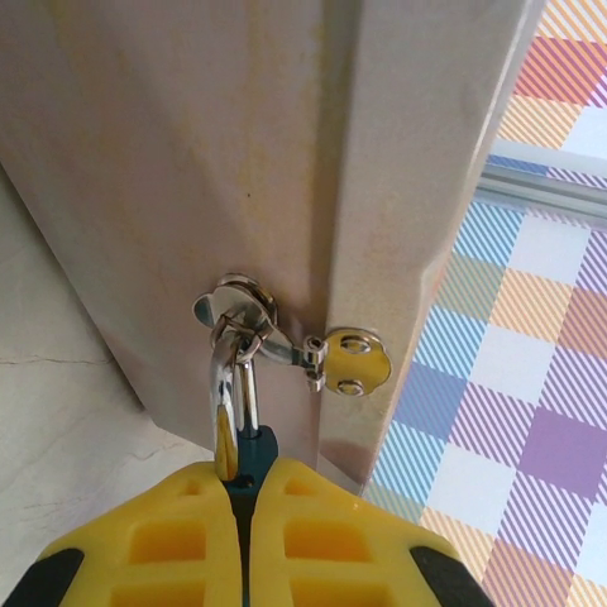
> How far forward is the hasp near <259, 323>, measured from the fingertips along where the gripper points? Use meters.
0.01 meters
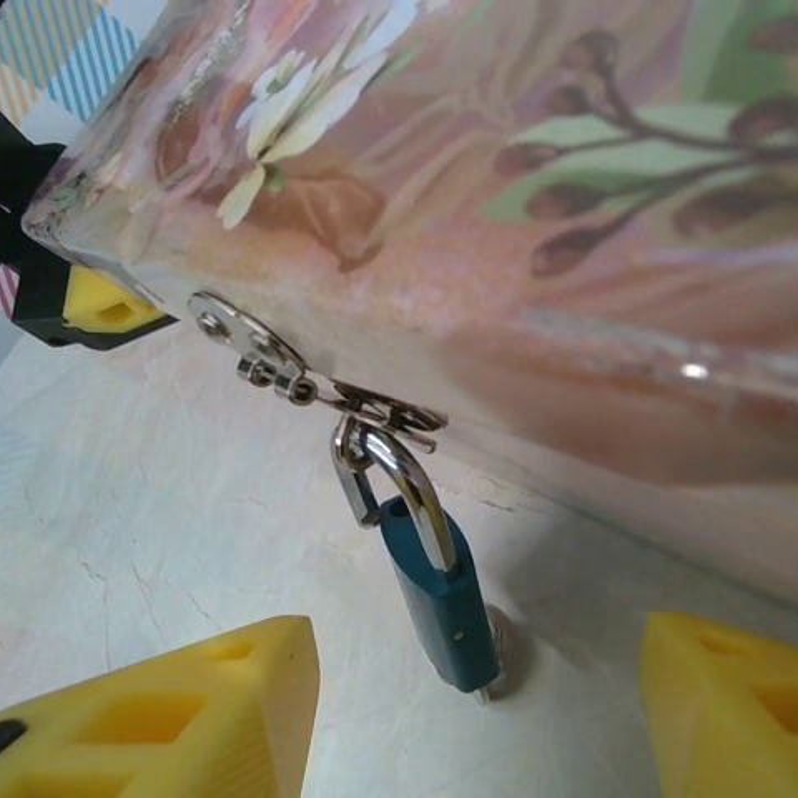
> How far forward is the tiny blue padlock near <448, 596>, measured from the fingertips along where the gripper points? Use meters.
0.01 meters
